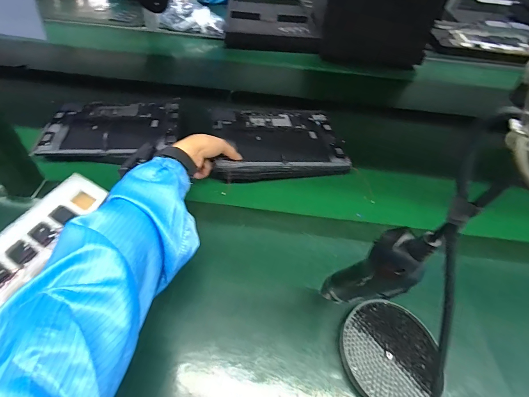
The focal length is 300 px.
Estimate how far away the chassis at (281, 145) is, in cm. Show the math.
Edges: (215, 161), (352, 163)
Physical size: about 27.1 cm
Size in pixels = sqrt((352 - 215)^2 + (163 - 161)^2) = 137 px
Depth = focal length * physical size / size in pixels = 300 * 27.1 / 137 = 59.3 cm
